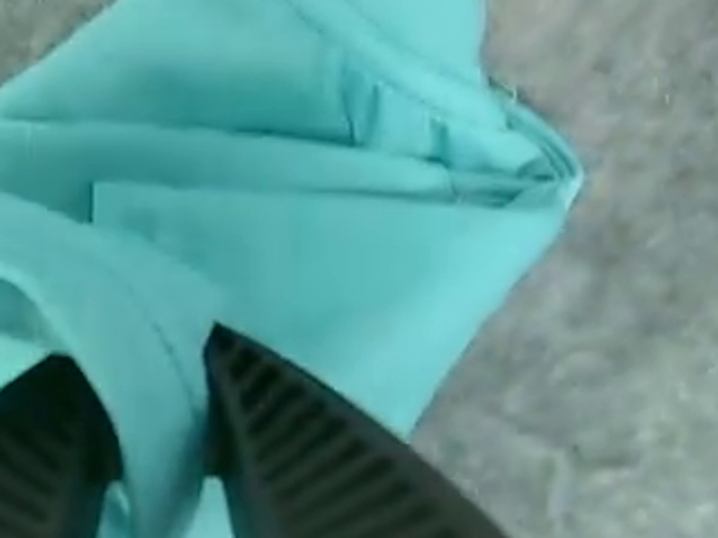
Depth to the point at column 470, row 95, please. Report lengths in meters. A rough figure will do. 0.18
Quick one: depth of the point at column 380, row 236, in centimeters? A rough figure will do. 17
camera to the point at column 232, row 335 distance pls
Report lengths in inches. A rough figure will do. 5
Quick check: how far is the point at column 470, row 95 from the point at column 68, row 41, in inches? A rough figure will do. 3
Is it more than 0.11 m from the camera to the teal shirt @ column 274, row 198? Yes
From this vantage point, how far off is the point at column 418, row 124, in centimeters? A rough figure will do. 18
